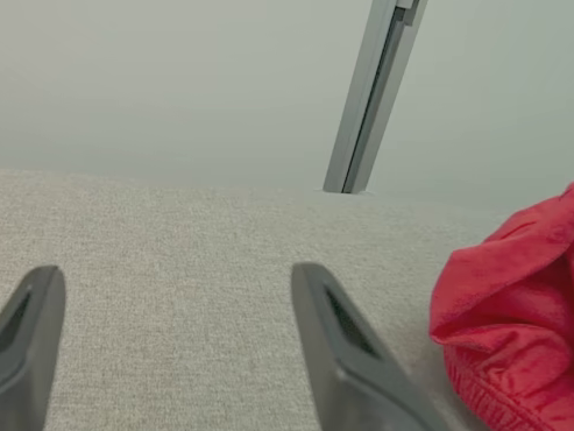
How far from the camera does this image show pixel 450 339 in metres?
0.254

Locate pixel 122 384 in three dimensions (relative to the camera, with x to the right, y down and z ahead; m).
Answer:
(-0.069, 0.072, 0.238)

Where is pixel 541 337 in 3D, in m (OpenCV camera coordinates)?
(0.100, 0.048, 0.248)

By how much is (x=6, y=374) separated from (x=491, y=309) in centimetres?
21.7

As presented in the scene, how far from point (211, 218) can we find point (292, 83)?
360 mm

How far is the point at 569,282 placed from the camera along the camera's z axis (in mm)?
247

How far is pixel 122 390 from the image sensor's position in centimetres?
23.6

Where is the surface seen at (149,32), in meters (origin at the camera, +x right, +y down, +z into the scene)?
(-0.156, -0.210, 0.636)

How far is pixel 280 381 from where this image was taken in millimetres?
261

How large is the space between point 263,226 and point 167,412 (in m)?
0.181

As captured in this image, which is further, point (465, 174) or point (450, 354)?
point (465, 174)

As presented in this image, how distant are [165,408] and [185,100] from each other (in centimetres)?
50.7

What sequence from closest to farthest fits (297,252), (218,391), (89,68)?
(218,391), (297,252), (89,68)

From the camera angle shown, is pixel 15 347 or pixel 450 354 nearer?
pixel 15 347

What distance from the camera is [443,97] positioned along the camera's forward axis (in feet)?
2.522

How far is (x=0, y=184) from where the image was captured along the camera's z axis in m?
0.384

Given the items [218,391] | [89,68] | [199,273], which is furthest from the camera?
[89,68]

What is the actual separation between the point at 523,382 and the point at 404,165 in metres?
0.583

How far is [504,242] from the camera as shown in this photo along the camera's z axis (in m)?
0.244

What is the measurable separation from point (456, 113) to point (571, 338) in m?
0.578

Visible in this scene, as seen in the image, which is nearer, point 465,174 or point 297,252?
point 297,252

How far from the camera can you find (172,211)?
15.35 inches

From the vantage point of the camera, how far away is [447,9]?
0.712m
